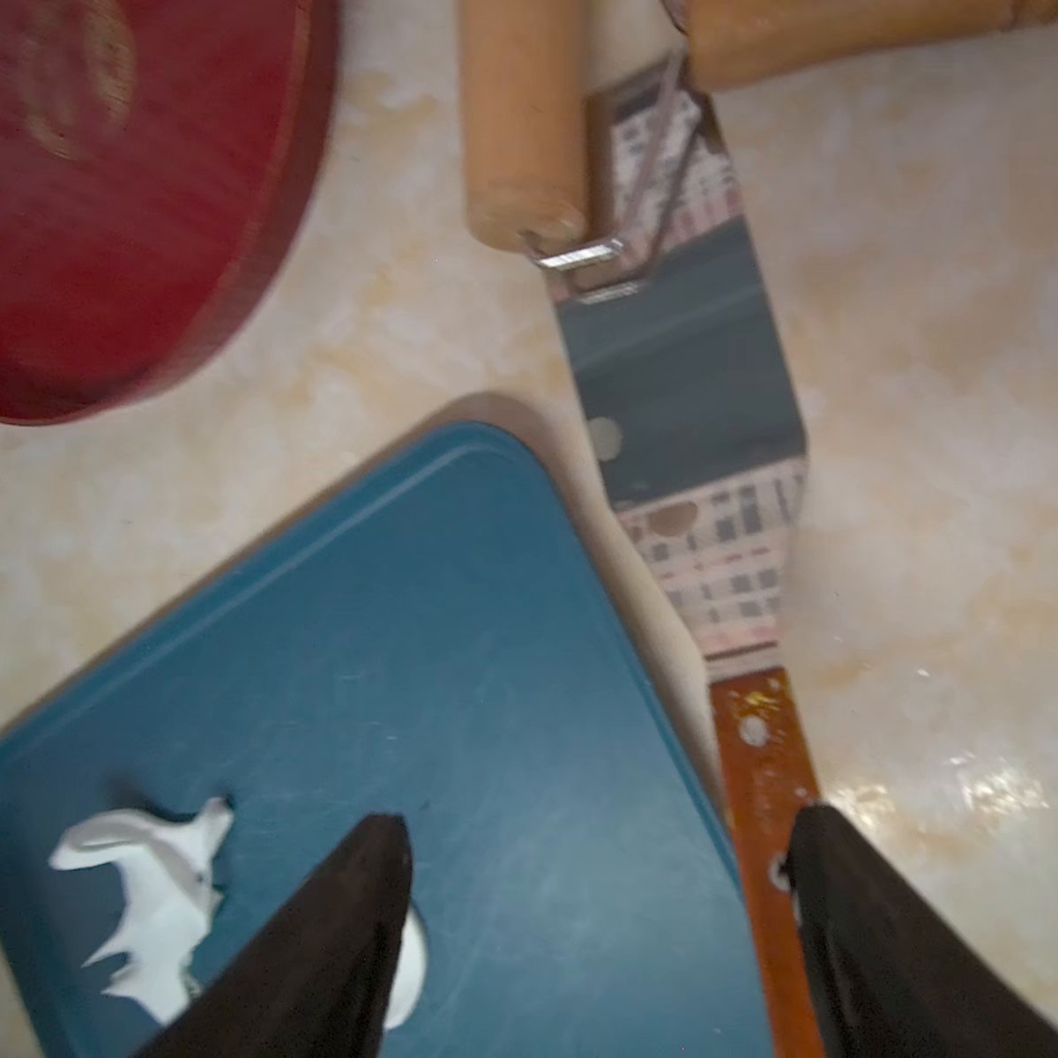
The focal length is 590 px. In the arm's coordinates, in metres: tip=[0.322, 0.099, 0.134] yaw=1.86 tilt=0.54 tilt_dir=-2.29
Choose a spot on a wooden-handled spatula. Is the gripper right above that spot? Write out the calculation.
Wooden-handled spatula: pixel (756, 750)
Going straight down, the gripper lands at: (698, 671)
Error right in the picture ≈ 0.022 m
Error up in the picture ≈ -0.004 m
Picture right, in the arm's axes = (cos(yaw), sin(yaw)) = (cos(1.86), sin(1.86)) = (-0.285, 0.958)
Picture up, in the arm's axes = (-sin(yaw), cos(yaw)) = (-0.958, -0.285)
Move = error right · picture right + error up · picture up = 0.022 · (-0.285, 0.958) + (-0.004) · (-0.958, -0.285) = (-0.002, 0.022) m
Goal = tip + move = (0.322, 0.099) + (-0.002, 0.022) = (0.320, 0.121) m
Distance to move = √((-0.002)² + 0.022²) = 0.022 m
Lined up (within 0.02 m)? 0.022 ≥ 0.02, so no
